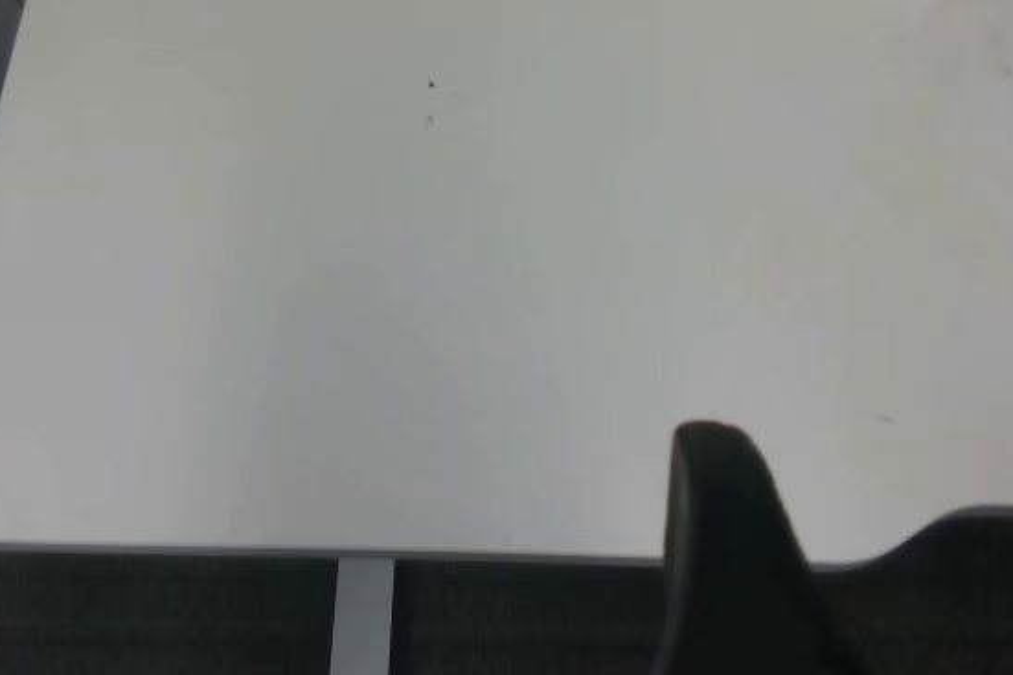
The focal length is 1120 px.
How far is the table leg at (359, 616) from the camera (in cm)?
118.1
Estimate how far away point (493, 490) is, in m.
0.480
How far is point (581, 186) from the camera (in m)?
0.544
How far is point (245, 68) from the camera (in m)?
0.577
